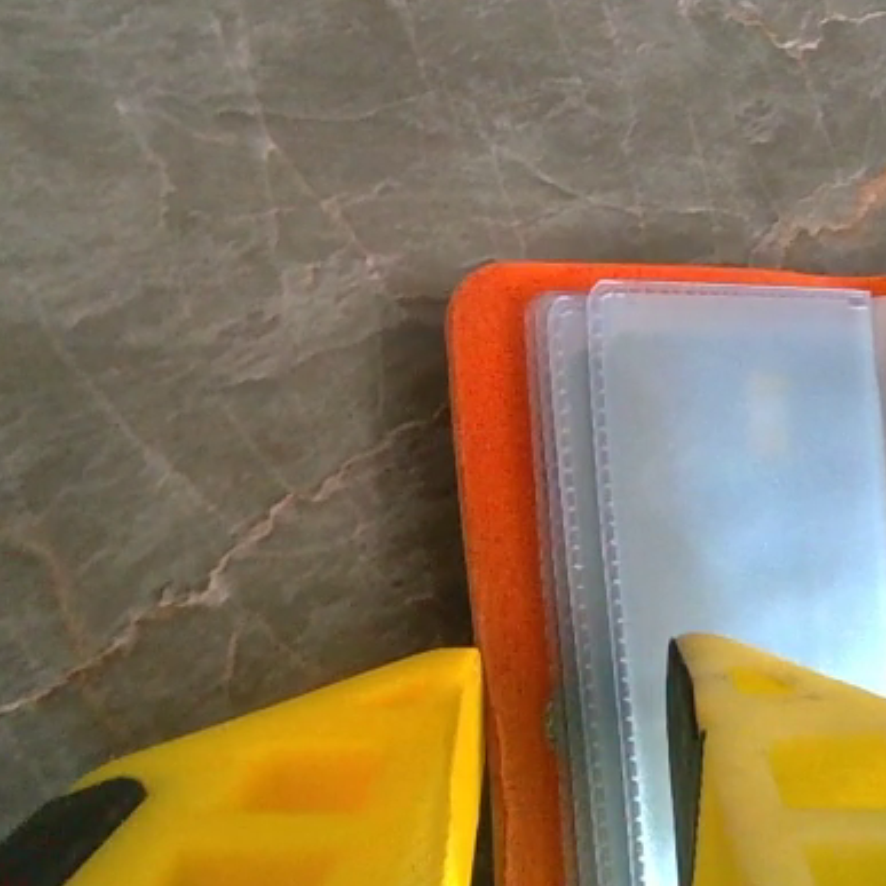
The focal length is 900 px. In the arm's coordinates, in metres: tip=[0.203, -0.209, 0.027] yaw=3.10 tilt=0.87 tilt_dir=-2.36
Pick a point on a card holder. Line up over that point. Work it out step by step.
Card holder: at (761, 534)
Going straight down, the gripper lands at: (556, 679)
Offset right in the picture ≈ 0.030 m
Offset up in the picture ≈ 0.013 m
Picture right, in the arm's axes = (cos(yaw), sin(yaw)) = (cos(3.10), sin(3.10)) = (-0.999, 0.042)
Picture up, in the arm's axes = (-sin(yaw), cos(yaw)) = (-0.042, -0.999)
Move = offset right · picture right + offset up · picture up = 0.030 · (-0.999, 0.042) + 0.013 · (-0.042, -0.999) = (-0.031, -0.012) m
Target = tip + move = (0.203, -0.209) + (-0.031, -0.012) = (0.172, -0.221) m
Length of the move = √((-0.031)² + (-0.012)²) = 0.033 m
Lined up before the move (within 0.02 m)? 0.033 ≥ 0.02, so no
